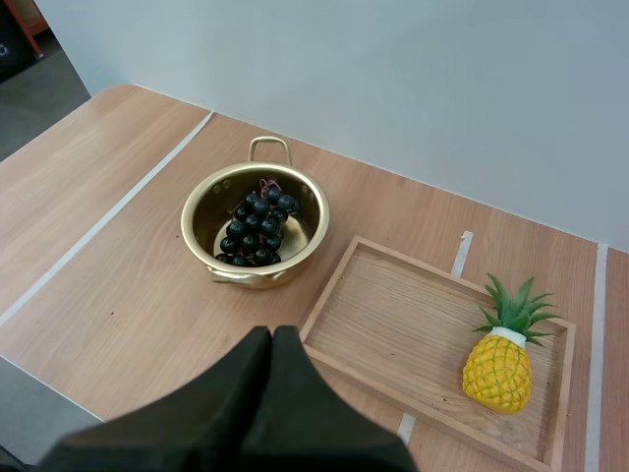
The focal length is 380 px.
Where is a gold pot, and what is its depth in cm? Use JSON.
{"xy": [206, 216], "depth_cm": 46.6}
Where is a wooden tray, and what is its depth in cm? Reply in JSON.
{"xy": [391, 322], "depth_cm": 42.5}
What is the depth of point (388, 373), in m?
0.392
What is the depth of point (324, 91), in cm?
51.6
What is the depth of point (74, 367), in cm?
39.6
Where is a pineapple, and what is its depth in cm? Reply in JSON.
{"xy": [496, 371], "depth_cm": 33.8}
